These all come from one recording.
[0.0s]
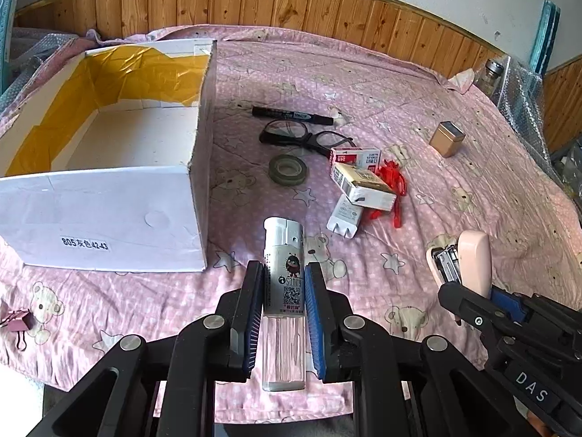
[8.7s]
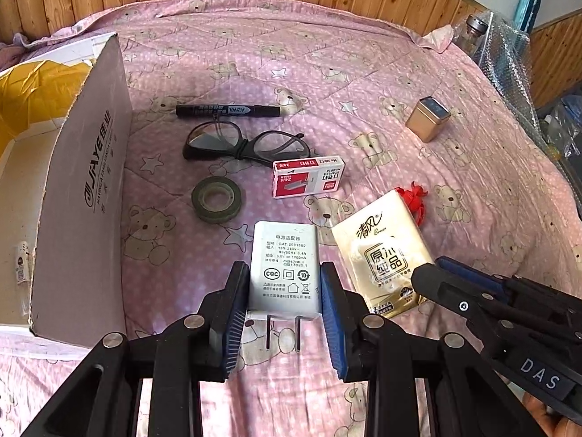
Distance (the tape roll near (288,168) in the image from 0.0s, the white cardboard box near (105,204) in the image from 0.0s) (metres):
0.23
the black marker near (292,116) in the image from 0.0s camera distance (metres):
0.43
